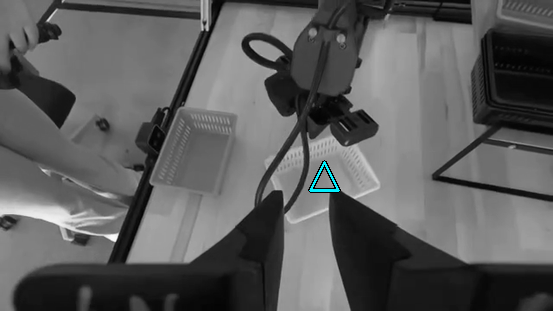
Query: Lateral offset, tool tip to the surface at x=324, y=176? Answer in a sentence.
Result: Relative to the jaws, the side-to-side position of the surface at x=324, y=176 is 7.7 centimeters to the right.
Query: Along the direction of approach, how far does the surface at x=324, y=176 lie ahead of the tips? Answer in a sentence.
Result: The approach depth from the fingertips to the surface at x=324, y=176 is about 35.5 centimeters.
